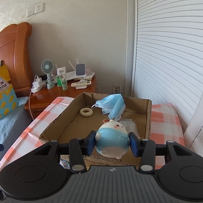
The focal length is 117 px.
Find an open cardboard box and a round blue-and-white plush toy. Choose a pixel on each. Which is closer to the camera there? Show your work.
Open cardboard box: at (57, 124), depth ≈ 30.6 cm
Round blue-and-white plush toy: at (112, 139), depth ≈ 12.2 cm
Depths: 12.2 < 30.6
Answer: round blue-and-white plush toy
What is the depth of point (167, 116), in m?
0.410
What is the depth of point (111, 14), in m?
0.701
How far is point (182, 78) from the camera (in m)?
0.384
